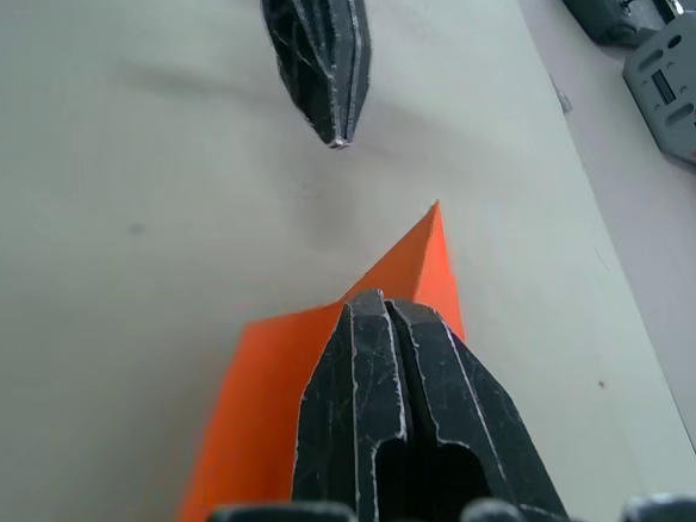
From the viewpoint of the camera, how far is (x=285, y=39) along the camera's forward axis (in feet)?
0.460

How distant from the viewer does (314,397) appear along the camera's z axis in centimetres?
6.5

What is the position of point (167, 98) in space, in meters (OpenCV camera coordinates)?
(-0.074, -0.067, 0.190)

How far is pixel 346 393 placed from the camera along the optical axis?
0.207 ft

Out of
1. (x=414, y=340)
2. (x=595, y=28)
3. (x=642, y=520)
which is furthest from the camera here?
(x=595, y=28)

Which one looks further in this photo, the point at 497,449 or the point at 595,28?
the point at 595,28

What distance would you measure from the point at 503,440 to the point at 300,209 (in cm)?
15.0

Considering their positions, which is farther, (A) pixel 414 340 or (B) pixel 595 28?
(B) pixel 595 28

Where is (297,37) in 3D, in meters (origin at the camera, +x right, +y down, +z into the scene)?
(-0.015, -0.066, 0.136)

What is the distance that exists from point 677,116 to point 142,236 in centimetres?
49.4

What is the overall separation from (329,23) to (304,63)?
0.013m

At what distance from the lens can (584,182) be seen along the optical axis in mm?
338

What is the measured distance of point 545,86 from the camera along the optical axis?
385mm

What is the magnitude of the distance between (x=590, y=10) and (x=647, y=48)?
72 mm

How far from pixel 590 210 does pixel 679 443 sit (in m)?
0.155

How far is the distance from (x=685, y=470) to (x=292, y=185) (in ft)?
0.856

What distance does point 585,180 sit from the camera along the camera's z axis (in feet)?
1.120

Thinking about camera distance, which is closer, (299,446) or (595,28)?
(299,446)

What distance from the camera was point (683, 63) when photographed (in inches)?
17.28

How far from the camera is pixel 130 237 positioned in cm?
15.6

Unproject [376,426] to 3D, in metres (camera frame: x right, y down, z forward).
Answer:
(0.004, 0.021, 0.058)

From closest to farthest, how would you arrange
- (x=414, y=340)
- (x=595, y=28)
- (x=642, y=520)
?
(x=642, y=520), (x=414, y=340), (x=595, y=28)

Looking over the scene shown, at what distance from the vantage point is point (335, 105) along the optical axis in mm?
134
